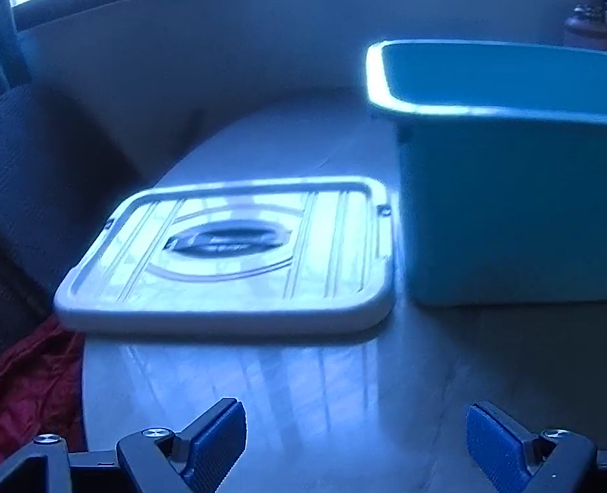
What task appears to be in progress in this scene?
Possibly fitting a lid onto a bin.
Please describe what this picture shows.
Two gripper jaws face a pale, glossy table that holds a white plastic lid lying flat beside an open turquoise plastic bin, with red fabric visible at the lower left.
Kindly provide the distance between the turquoise plastic bin located at (556,202) and the spot at (174,66). (in centimetres)
About 83.5 cm apart.
Estimate the camera's range to the turquoise plastic bin located at (556,202). (in centimetres)
Somewhere near 30.8 cm.
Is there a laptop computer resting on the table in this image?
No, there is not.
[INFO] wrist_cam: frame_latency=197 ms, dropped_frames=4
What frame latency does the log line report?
The log line reports a frame latency of 197 ms.
